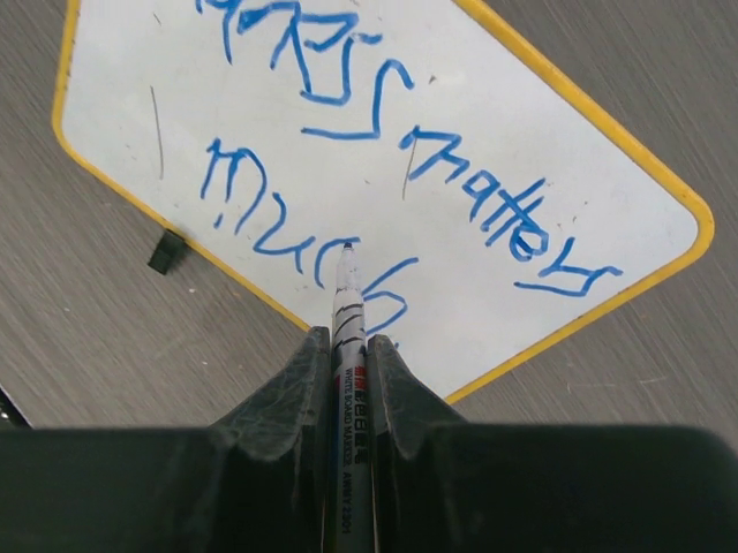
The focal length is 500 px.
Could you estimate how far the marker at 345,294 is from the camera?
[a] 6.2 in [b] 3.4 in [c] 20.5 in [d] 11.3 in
[a] 6.2 in

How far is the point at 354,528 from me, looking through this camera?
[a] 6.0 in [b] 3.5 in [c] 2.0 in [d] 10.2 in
[b] 3.5 in

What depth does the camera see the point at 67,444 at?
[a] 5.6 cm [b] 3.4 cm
[b] 3.4 cm

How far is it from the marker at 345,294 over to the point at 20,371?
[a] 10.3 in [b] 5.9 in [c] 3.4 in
[a] 10.3 in

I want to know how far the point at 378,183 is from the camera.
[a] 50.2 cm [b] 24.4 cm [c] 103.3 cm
[b] 24.4 cm

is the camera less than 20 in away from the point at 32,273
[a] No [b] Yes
[b] Yes

